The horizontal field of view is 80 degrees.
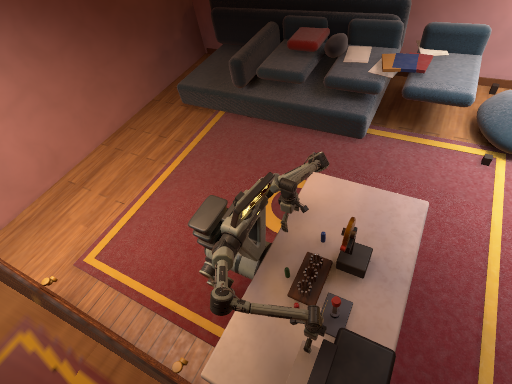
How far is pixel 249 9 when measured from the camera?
3.90 m

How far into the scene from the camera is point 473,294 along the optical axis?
6.820 ft

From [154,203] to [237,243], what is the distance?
5.992 ft

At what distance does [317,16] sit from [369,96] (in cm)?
116.7

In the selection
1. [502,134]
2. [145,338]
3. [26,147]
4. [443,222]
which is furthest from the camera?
[26,147]

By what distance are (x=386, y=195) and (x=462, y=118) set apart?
2.18 metres

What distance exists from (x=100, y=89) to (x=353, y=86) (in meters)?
2.89

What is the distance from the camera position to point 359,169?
2952mm

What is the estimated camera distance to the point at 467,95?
2.64 metres

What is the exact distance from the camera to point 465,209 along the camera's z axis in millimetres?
2508

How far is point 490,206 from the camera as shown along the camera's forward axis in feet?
8.18

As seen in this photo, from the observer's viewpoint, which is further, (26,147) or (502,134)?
(26,147)

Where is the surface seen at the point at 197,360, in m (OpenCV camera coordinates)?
(-0.394, 1.136, 2.073)

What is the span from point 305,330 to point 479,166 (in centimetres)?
255.0

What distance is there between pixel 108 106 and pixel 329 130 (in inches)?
106.40

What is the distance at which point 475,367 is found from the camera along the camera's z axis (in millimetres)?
1816

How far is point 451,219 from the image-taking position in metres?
2.47

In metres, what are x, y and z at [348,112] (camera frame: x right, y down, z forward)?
(0.931, -0.800, 3.094)

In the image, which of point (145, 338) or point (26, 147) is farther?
point (26, 147)

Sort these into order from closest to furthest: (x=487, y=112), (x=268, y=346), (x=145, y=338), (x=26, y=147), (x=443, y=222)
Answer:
(x=268, y=346) < (x=145, y=338) < (x=443, y=222) < (x=487, y=112) < (x=26, y=147)

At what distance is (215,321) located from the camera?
2208 mm

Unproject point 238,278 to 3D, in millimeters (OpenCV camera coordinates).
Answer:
(-137, 675, 2398)

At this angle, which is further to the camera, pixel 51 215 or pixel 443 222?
pixel 51 215
